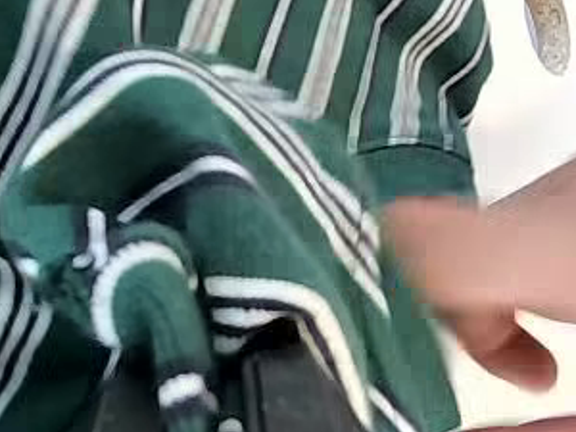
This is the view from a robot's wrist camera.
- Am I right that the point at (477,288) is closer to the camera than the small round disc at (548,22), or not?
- yes
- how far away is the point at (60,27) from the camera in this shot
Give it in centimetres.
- 10.7 centimetres
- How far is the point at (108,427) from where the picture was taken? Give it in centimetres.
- 6.3 centimetres
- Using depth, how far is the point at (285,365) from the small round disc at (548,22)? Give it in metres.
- 0.306 metres
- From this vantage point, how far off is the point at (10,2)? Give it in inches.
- 4.0 inches
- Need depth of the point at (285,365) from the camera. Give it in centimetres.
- 7.2 centimetres
